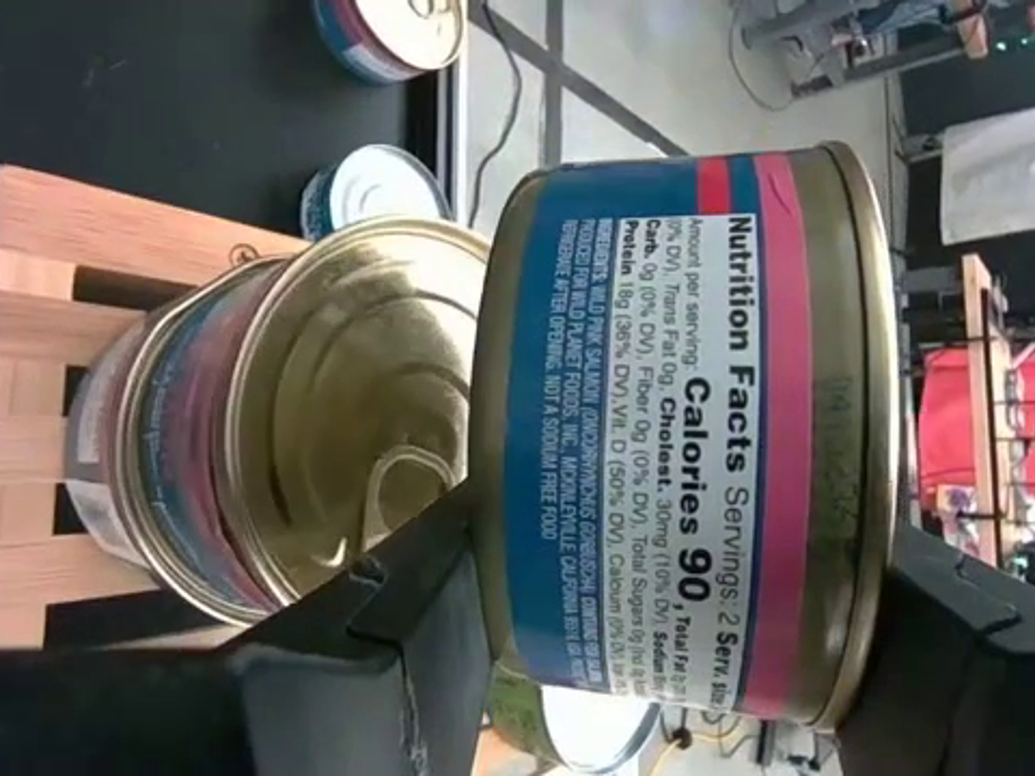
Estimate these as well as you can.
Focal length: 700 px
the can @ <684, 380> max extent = 0.067 m
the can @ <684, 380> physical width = 0.045 m
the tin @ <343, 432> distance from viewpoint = 0.126 m
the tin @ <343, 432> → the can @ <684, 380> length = 0.075 m
